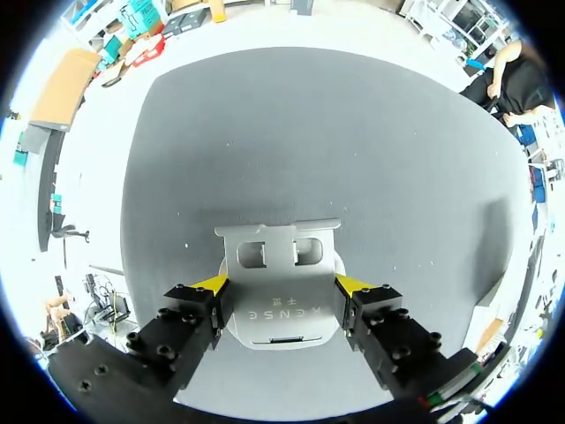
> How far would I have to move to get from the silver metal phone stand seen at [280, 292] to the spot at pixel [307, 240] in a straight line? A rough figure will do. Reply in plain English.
0.03 m
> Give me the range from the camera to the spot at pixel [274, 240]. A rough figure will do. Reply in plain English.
0.09 m or so.
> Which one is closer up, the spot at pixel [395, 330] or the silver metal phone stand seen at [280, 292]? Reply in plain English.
Should be the spot at pixel [395, 330].
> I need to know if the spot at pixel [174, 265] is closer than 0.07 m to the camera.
no
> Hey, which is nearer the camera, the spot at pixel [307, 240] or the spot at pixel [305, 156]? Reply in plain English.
The spot at pixel [307, 240] is closest.
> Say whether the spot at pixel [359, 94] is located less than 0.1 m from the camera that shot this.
no
